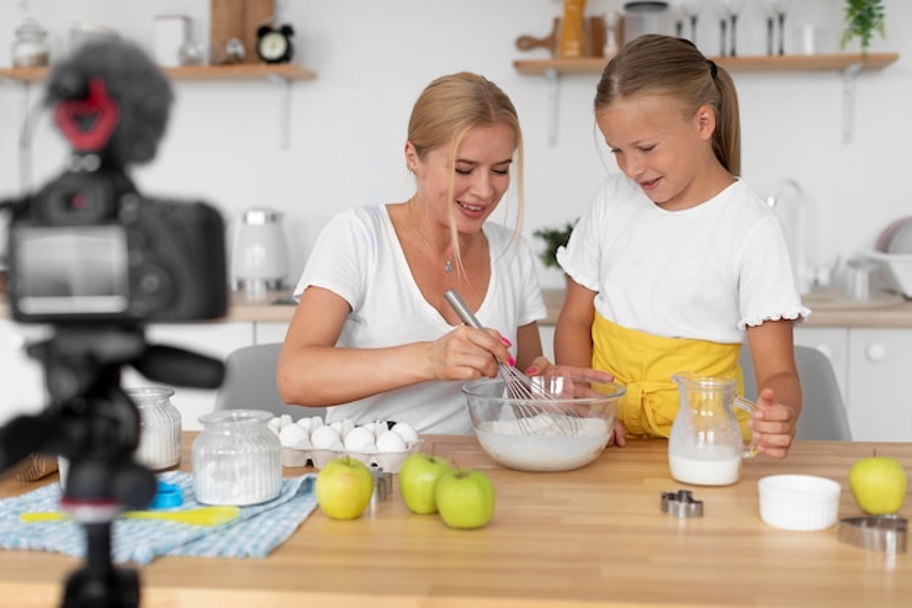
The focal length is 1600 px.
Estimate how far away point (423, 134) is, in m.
2.482
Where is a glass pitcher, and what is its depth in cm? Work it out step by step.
Location: (708, 432)
Opposite edges: (707, 376), (708, 484)
Size in pixels = sqrt((708 - 707)^2 + (484 - 376)^2) = 108 px
Physical size ≈ 14.0 cm
Distance from the camera = focal length * physical size / size in pixels = 1600 * 14.0 / 108 = 207.4 cm
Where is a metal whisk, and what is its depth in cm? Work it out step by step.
Location: (525, 390)
Opposite edges: (445, 293), (561, 433)
Size in pixels = sqrt((561 - 445)^2 + (433 - 293)^2) = 182 px
Physical size ≈ 24.5 cm
Distance from the camera = focal length * physical size / size in pixels = 1600 * 24.5 / 182 = 215.4 cm
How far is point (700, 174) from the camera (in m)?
2.527
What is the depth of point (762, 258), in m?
2.427
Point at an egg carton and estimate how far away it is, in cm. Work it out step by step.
Location: (331, 454)
Opposite edges: (281, 457), (417, 451)
Size in pixels = sqrt((417 - 281)^2 + (457 - 451)^2) = 136 px
Physical size ≈ 18.2 cm
Distance from the camera = focal length * physical size / size in pixels = 1600 * 18.2 / 136 = 214.1 cm
